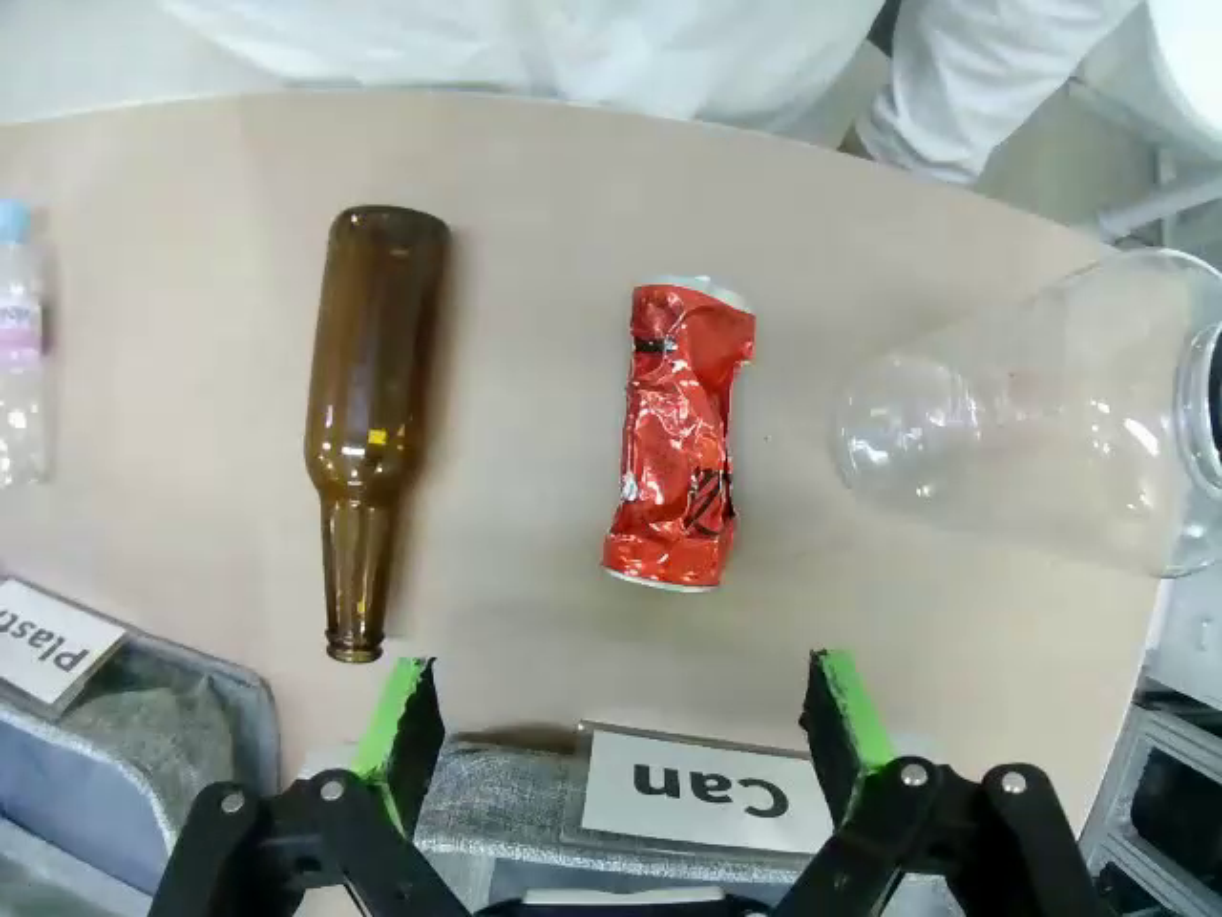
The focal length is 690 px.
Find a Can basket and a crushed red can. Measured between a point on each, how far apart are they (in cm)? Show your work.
Can basket: at (499, 788), depth ≈ 27.0 cm
Crushed red can: at (673, 434), depth ≈ 27.8 cm
Offset across the image ≈ 16.6 cm
Depth offset = 27.8 - 27.0 = 0.8 cm
Distance = √(offset across the image² + depth offset²) = √(16.6² + 0.8²) = 16.6 cm
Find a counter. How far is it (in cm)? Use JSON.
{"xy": [533, 247], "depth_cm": 31.2}
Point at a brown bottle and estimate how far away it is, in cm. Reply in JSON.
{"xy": [373, 411], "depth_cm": 27.0}
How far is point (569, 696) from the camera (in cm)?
32.0
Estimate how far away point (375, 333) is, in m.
0.267
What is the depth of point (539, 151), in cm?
31.0
